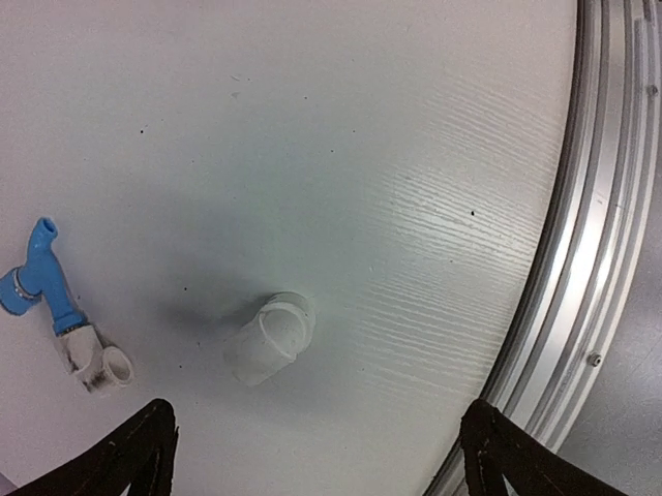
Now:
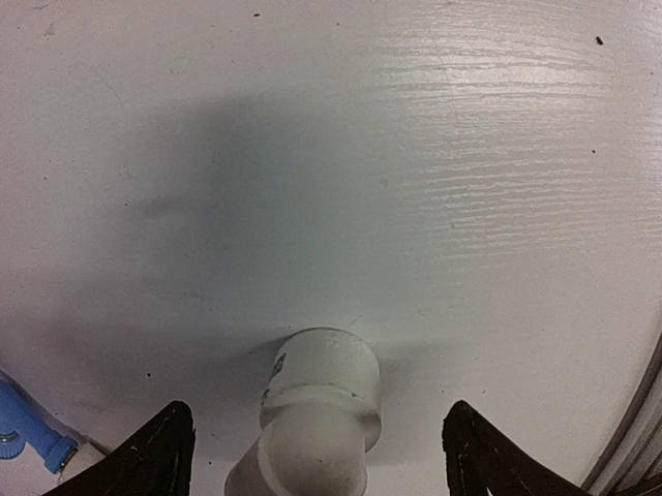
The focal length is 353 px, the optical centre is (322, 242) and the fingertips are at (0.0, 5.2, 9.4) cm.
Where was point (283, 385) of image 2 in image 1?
[276, 302]
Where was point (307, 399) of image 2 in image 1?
[286, 309]
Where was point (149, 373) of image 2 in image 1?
[186, 288]
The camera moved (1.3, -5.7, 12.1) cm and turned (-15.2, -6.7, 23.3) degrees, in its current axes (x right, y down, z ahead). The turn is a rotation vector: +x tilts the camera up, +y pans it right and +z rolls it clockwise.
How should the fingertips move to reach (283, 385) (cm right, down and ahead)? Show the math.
In image 1: (276, 302)
Lens distortion: small
With the camera's turn undone = (276, 302) rotated by (15.2, 6.7, -23.3) degrees = (325, 215)
Disparity in y = 215 − 385 = -170 px
Pixels from centre = 215 − 242 = -27 px
Depth = (focal length × move down − pixels from centre × move ahead) / disparity = (353 × (-5.7) − (-27) × 12.1) / (-170) = (-2012.1 − (-326.7)) / (-170) = -1685.4 / (-170) = 9.9 cm
Right of the camera ≈ -1.1 cm
Down from the camera ≈ 4.3 cm
Offset = (right, down, depth) − fingertips = (-1.1, 4.3, 9.9) − (0.0, 5.2, 9.4) = (-1.1, -0.9, 0.5) cm
Between the fingers? maybe
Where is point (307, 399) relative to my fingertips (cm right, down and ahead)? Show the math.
In image 1: (286, 309)
Lens distortion: small
With the camera's turn undone = (286, 309) rotated by (15.2, 6.7, -23.3) degrees = (337, 217)
Disparity in y = 217 − 399 = -182 px
Pixels from centre = 217 − 242 = -25 px
Depth = (focal length × move down − pixels from centre × move ahead) / disparity = (353 × (-5.7) − (-25) × 12.1) / (-182) = (-2012.1 − (-302.5)) / (-182) = -1709.6 / (-182) = 9.4 cm
Right of the camera ≈ -0.4 cm
Down from the camera ≈ 4.5 cm
Offset = (right, down, depth) − fingertips = (-0.4, 4.5, 9.4) − (0.0, 5.2, 9.4) = (-0.4, -0.7, 0.0) cm
Between the fingers? yes
